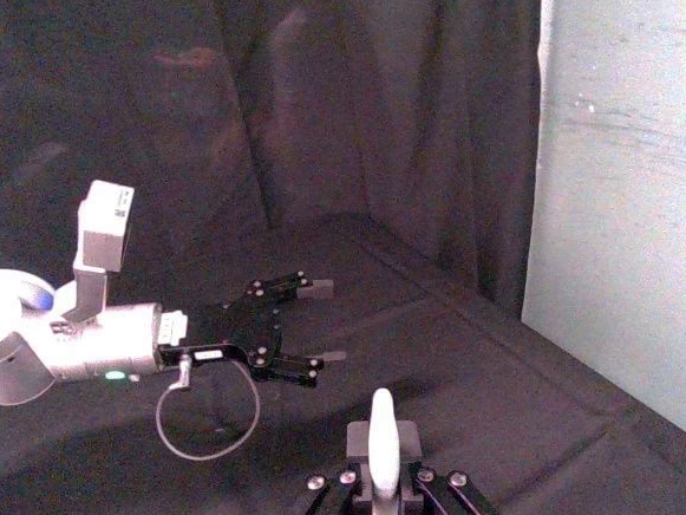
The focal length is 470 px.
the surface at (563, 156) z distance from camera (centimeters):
79.2
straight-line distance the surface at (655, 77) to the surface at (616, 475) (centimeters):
53.4
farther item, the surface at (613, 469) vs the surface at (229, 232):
surface at (229, 232)
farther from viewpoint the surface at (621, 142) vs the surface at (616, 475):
surface at (621, 142)
